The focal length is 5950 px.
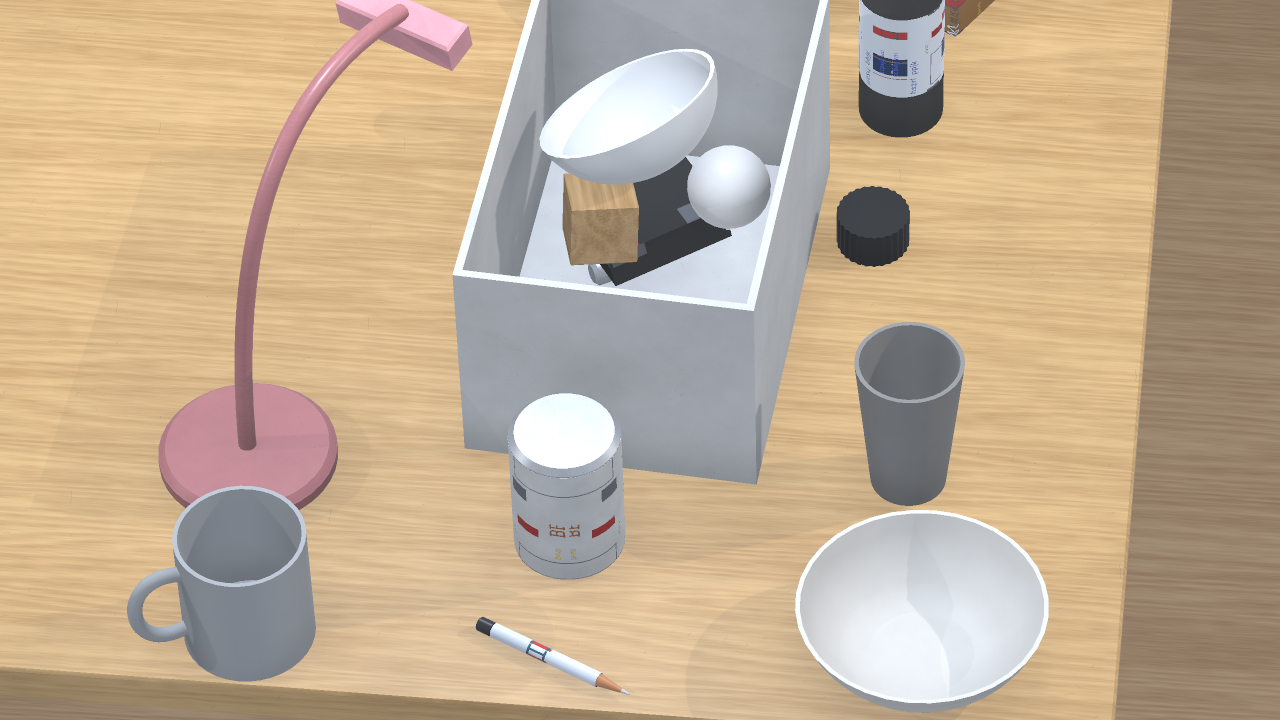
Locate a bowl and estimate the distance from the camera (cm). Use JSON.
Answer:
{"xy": [634, 118], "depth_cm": 407.2}

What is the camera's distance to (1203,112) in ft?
17.884

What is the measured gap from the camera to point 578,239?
4.019 m

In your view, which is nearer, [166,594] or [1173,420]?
[166,594]

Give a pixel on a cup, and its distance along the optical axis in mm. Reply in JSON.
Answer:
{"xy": [909, 408], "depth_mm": 3883}

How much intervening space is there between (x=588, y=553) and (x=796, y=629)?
0.146m

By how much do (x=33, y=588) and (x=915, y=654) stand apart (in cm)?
58.6

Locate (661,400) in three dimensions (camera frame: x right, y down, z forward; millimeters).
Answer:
(14, 27, 3942)

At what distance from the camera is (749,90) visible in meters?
4.134

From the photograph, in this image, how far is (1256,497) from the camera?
5.132m

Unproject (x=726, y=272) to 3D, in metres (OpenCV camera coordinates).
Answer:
(0.060, -0.061, 4.115)

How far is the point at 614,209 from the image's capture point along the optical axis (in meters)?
4.009

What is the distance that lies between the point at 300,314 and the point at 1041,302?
51.1 cm

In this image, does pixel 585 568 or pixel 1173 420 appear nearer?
pixel 585 568

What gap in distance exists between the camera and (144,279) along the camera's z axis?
4.129m

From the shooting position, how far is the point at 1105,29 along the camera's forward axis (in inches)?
168.24

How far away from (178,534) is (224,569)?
0.264 feet

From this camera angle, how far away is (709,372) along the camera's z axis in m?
3.913
